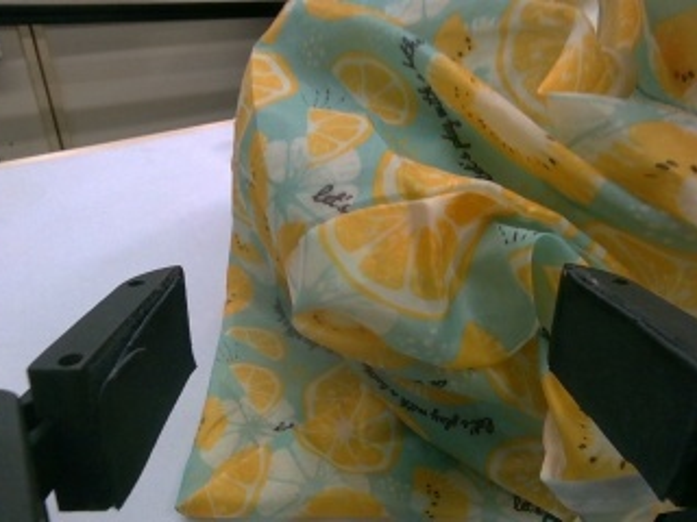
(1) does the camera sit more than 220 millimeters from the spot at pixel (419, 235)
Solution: No
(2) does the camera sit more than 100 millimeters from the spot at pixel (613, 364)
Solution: No
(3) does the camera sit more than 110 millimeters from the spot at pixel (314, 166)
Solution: Yes
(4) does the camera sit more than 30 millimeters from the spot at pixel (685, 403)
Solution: Yes
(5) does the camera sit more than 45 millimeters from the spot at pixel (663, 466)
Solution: Yes
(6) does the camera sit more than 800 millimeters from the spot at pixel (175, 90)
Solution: Yes
